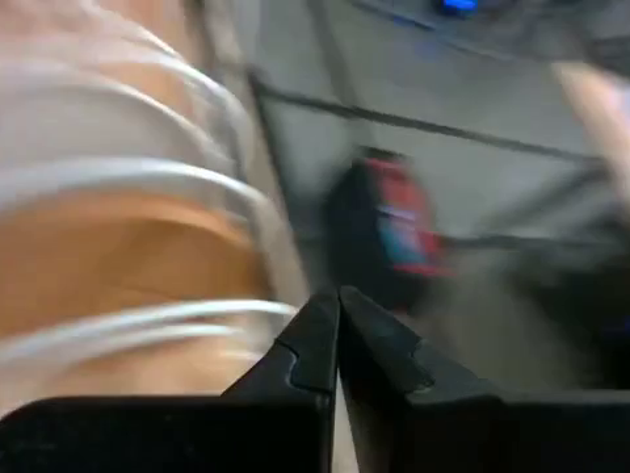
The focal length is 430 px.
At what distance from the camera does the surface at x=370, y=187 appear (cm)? I'd say 129.7 centimetres.
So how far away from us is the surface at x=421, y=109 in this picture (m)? About 2.323 metres.
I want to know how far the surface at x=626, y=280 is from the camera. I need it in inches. Looks like 69.1 inches.
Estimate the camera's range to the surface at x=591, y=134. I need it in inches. 132.1 inches, roughly.
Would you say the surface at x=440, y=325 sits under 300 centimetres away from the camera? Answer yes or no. Yes
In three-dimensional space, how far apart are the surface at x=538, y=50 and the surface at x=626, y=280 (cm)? About 250.5 centimetres, straight-line.
